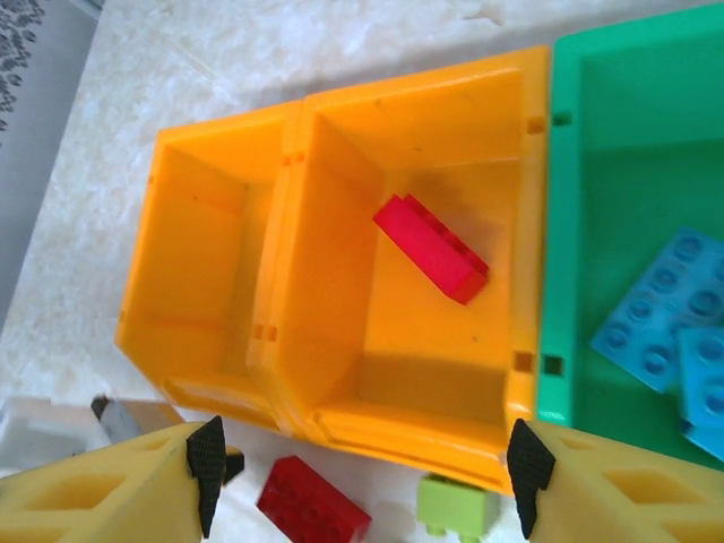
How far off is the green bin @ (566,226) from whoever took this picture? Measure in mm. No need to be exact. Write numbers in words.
One hundred fifty-three millimetres.
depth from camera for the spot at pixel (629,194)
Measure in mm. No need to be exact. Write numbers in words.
Two hundred fourteen millimetres.
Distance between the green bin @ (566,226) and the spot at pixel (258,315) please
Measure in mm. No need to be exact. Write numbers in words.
One hundred forty-one millimetres.
